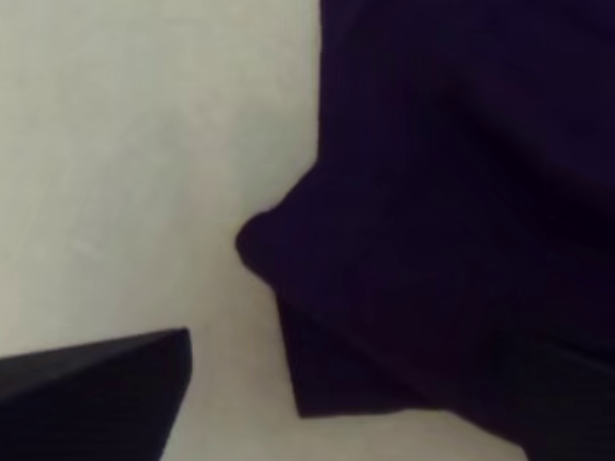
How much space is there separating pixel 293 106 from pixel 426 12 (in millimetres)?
40

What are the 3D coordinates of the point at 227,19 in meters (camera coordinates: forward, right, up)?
(0.140, -0.021, 0.053)

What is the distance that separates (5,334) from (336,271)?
9.1 cm

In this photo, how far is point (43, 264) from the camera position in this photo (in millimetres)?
143

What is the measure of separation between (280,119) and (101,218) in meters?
0.051

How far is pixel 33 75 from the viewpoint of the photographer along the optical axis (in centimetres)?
14.3

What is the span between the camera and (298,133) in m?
0.139

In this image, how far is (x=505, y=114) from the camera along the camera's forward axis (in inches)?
4.96

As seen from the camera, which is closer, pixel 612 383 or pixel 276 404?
pixel 612 383

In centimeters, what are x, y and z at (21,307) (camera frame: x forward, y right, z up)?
(14.3, -7.6, -2.1)

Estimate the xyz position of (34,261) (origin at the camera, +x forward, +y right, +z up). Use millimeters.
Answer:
(143, -72, -9)

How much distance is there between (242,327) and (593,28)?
4.46 inches

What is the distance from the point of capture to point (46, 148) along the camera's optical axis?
14.3 centimetres

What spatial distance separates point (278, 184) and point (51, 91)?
6.7 cm

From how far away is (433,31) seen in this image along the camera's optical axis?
13.4 centimetres

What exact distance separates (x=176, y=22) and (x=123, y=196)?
0.151 ft

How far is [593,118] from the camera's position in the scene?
12.4 centimetres

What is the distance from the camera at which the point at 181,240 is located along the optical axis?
140 millimetres

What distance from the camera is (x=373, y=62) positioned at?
0.136 metres

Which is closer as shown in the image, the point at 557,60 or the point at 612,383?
the point at 612,383
